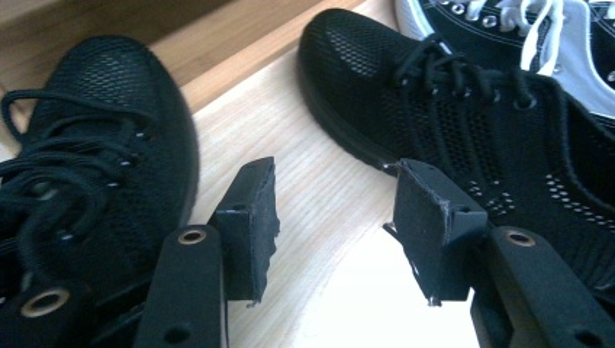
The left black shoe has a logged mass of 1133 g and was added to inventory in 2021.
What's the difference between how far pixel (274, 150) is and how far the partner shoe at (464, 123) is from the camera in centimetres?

7.0 centimetres.

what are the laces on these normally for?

fastening the shoes

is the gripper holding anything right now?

No, the jaws are open with nothing held between them.

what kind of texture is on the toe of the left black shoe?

mesh-like woven texture

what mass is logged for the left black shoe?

The left black shoe's logged mass is 1133 g.

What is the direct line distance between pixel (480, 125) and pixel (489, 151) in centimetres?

1.6 centimetres.

